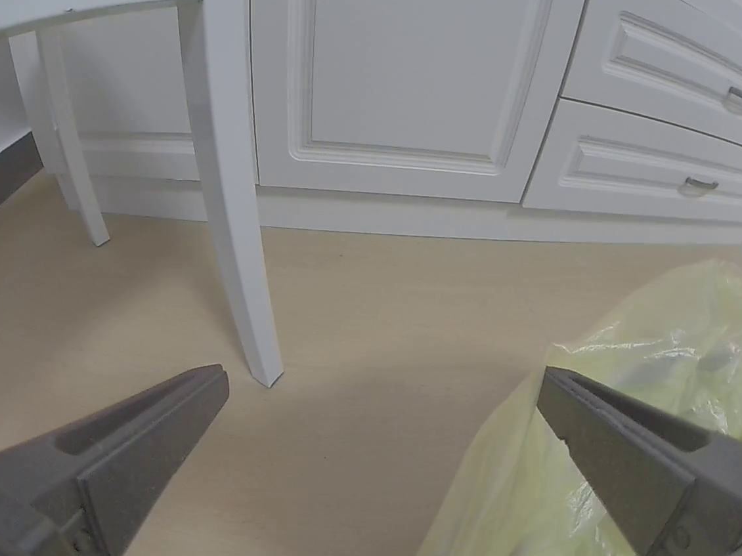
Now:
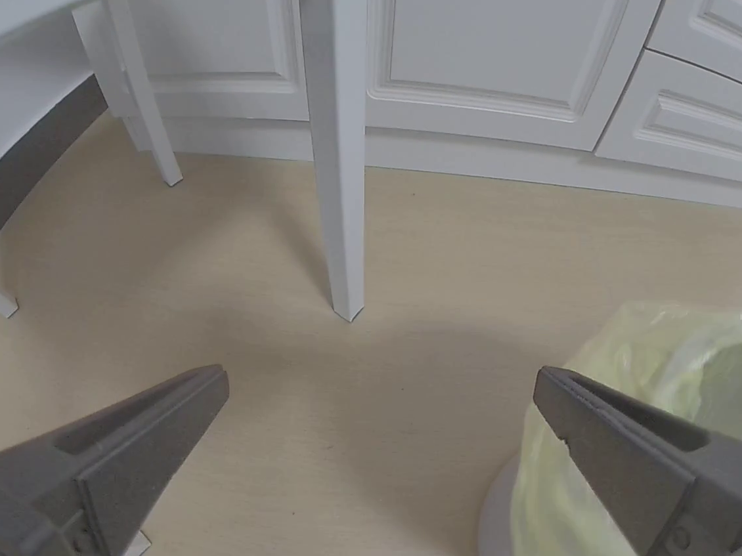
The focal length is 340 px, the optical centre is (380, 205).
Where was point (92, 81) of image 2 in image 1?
[30, 138]
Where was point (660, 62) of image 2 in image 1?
[577, 108]
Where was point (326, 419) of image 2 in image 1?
[243, 491]
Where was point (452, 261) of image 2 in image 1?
[379, 321]
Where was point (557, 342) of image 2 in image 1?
[495, 396]
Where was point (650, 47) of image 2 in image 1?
[565, 95]
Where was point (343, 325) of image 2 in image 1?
[261, 390]
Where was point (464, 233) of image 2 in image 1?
[392, 292]
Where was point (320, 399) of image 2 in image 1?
[237, 469]
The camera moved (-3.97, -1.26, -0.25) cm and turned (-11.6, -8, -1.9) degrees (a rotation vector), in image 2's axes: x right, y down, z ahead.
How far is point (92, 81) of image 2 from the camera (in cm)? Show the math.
Same point in image 1: (30, 138)
Lens distortion: too large to triangulate
Estimated depth ≈ 59.7 cm
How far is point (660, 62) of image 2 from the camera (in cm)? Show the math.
Same point in image 1: (577, 108)
Lens distortion: too large to triangulate
Estimated depth ≈ 35.6 cm
